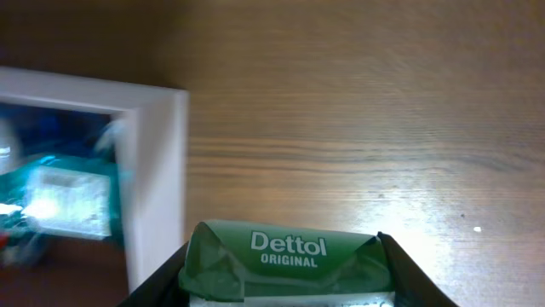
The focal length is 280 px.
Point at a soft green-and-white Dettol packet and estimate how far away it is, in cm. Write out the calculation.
Location: (258, 264)
Edges: (186, 263), (387, 263)
Size in the image = 387 − 186 = 201 px
Physical size ≈ 5.3 cm
Depth = focal length × physical size ÷ size in the image = 280 × 5.3 ÷ 201 = 7.4 cm
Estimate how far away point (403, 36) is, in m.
0.208
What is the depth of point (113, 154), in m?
0.232
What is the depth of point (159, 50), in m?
0.218
